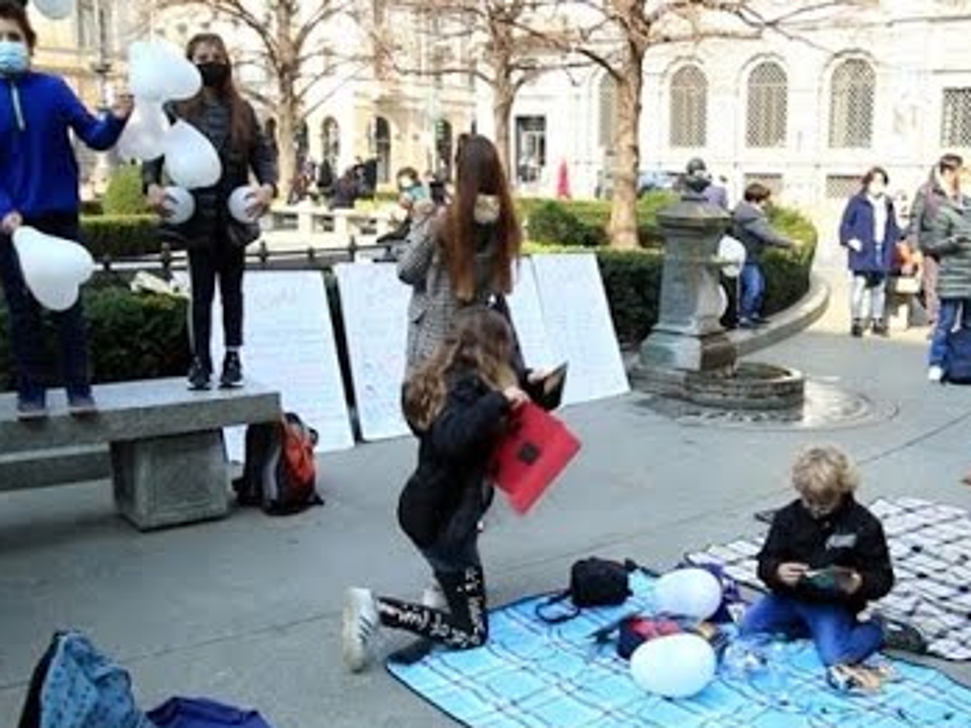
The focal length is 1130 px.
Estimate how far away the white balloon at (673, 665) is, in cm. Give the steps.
Opposite edges: (628, 665), (717, 665)
True size ≈ 29.3 cm
Size in pixels = 717 - 628 = 89 px
Distance = focal length * true size / size in pixels = 1130 * 29.3 / 89 = 372.0 cm
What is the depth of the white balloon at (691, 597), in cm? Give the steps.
Opposite edges: (652, 594), (722, 594)
True size ≈ 26.9 cm
Size in pixels = 722 - 652 = 70 px
Distance = focal length * true size / size in pixels = 1130 * 26.9 / 70 = 434.2 cm
